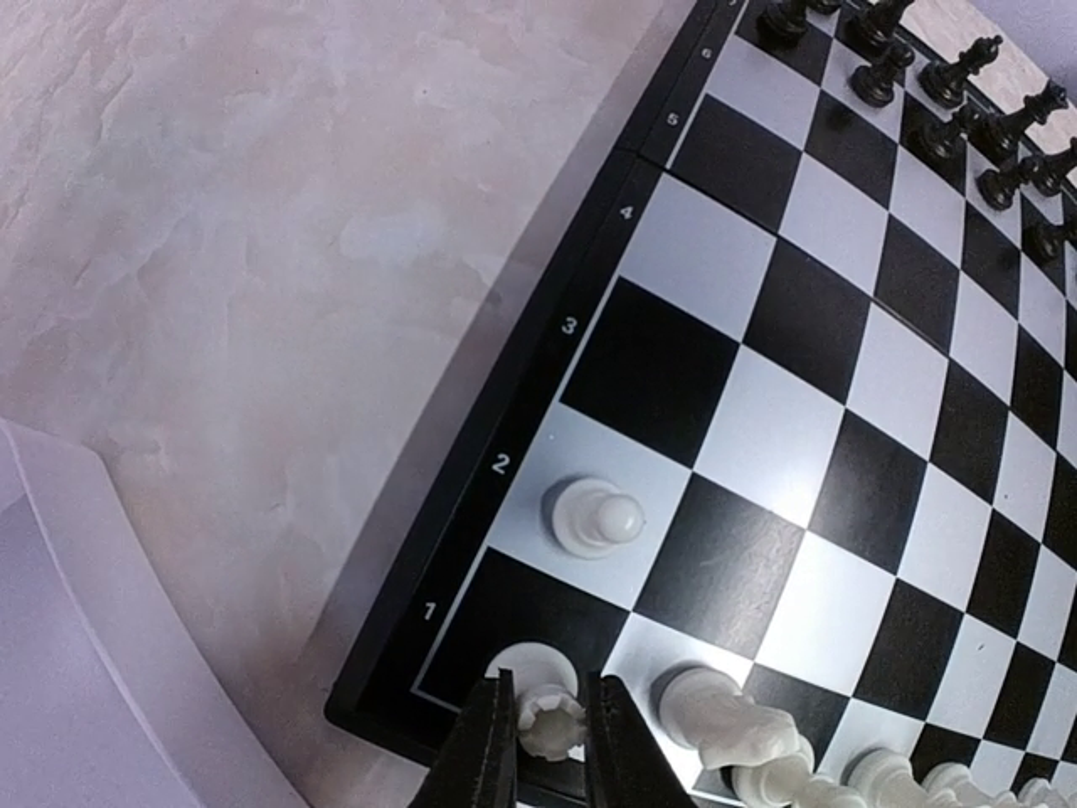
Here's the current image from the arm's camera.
The true width of the white pawn near (596, 520) is 1.6 cm.
